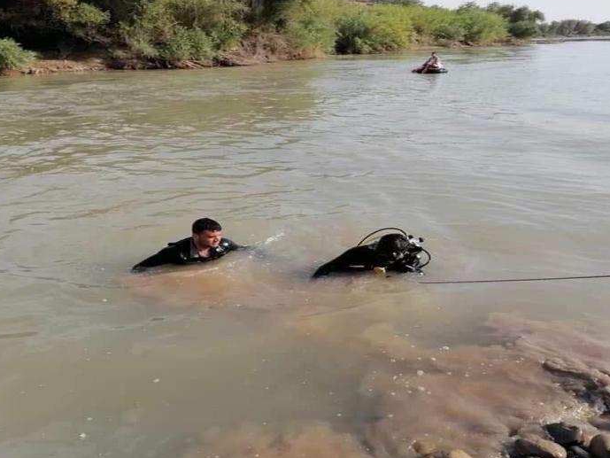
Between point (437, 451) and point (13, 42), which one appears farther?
point (13, 42)

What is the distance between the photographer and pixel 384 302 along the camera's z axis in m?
5.85

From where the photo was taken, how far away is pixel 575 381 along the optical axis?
14.4 feet

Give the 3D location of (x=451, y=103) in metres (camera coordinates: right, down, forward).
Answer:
(4.33, -3.74, 20.02)

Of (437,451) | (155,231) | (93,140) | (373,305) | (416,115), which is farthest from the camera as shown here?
(416,115)

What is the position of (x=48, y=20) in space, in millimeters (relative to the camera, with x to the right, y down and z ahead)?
(-13427, -10886, 34118)

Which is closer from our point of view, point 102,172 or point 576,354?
point 576,354

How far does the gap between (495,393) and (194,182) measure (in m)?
6.70

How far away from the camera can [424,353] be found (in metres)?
4.84

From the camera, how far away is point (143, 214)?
849cm

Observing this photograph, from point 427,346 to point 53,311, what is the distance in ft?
10.2

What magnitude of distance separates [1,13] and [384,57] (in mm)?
27273

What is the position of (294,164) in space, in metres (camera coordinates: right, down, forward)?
(-0.19, -1.12, 11.50)

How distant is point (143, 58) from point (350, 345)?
33910 mm

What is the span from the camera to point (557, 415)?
4.03 meters

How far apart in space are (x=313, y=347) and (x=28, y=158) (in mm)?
8942

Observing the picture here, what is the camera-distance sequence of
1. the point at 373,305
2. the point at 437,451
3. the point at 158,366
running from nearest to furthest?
the point at 437,451 → the point at 158,366 → the point at 373,305

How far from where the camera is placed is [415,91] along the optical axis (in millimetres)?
23300

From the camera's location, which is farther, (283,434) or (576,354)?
(576,354)

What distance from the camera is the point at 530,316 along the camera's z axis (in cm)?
555

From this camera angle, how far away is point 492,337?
5.13 meters

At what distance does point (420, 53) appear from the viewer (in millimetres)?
54830

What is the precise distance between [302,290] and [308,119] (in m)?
11.4
